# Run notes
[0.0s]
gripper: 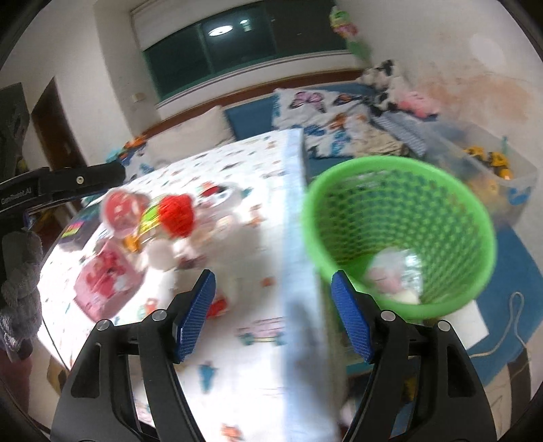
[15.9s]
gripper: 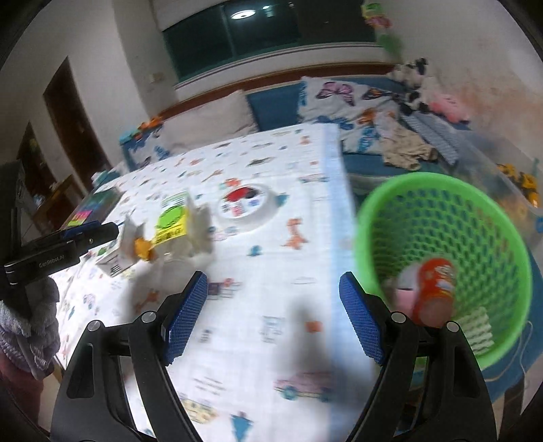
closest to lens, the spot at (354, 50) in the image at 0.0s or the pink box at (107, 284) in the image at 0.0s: pink box at (107, 284) in the image at 0.0s
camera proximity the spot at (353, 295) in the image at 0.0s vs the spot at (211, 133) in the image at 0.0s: spot at (353, 295) in the image at 0.0s
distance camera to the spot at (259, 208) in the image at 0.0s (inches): 12
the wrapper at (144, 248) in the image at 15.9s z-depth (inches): 11
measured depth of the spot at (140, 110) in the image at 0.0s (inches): 59
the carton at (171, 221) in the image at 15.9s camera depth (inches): 10
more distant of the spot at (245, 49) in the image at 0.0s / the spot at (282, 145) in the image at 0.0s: spot at (245, 49) in the image at 0.0s
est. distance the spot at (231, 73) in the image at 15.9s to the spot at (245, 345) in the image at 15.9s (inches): 82
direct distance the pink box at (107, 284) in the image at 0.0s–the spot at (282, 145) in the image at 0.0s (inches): 18
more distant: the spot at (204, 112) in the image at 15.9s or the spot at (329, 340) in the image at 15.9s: spot at (204, 112) in the image at 15.9s
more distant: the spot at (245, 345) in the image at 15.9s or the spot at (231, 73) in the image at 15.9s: spot at (231, 73) in the image at 15.9s
